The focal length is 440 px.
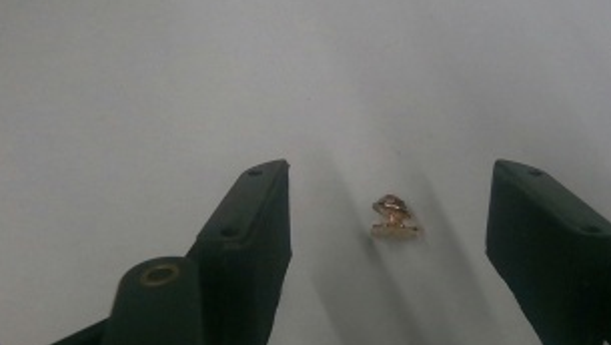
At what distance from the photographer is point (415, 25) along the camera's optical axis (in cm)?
14.1

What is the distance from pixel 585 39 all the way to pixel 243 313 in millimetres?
134

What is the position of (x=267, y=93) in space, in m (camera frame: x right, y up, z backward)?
(-0.012, 0.026, -0.142)

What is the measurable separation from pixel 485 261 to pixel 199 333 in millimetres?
90

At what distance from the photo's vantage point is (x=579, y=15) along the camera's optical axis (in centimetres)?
13.4

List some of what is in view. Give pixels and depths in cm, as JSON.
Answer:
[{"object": "white table", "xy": [169, 53], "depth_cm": 15.2}]

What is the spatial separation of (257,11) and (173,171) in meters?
0.06

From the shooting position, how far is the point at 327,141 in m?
0.14

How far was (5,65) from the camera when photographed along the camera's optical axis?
0.525ft

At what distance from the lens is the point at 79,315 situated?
132mm

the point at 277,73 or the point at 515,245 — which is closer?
the point at 515,245

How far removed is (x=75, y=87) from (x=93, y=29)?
0.89 inches

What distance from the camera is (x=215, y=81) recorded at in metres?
0.15

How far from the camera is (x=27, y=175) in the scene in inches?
5.78

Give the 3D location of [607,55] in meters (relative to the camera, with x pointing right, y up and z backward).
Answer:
(0.096, 0.037, -0.129)

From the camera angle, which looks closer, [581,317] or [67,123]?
[581,317]

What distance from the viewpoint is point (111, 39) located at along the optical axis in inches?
6.17

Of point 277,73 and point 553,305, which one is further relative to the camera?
point 277,73
